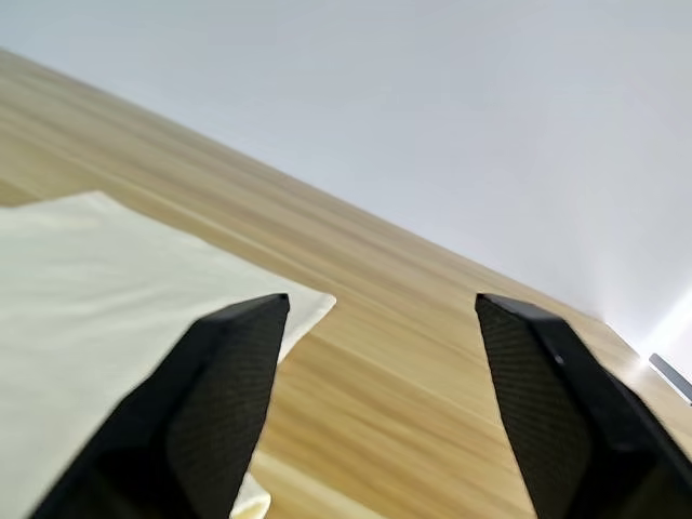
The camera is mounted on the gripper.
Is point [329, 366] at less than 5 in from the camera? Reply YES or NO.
NO

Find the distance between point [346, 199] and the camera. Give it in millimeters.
633

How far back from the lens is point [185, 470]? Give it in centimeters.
5.4

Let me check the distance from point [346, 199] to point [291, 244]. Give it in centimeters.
22.8

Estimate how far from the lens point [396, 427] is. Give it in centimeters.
25.5

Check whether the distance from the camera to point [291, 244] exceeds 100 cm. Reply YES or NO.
NO

